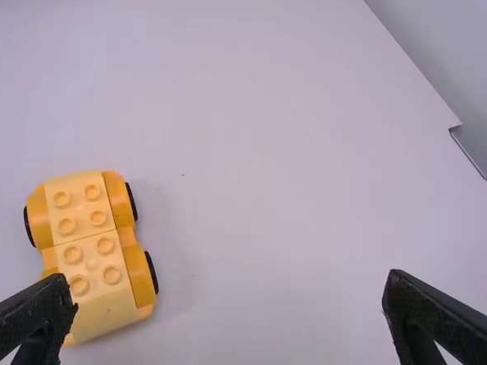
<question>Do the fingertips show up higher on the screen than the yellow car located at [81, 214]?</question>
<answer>No.</answer>
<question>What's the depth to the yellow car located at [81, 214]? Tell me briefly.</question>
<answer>Somewhere near 0.175 m.</answer>
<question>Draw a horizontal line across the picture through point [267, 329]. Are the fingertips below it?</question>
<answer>No.</answer>
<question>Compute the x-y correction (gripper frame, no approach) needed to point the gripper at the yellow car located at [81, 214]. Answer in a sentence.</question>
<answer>You'd move 0.080 m left and 0.024 m down.</answer>
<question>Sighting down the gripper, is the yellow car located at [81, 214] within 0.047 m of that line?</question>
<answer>No</answer>
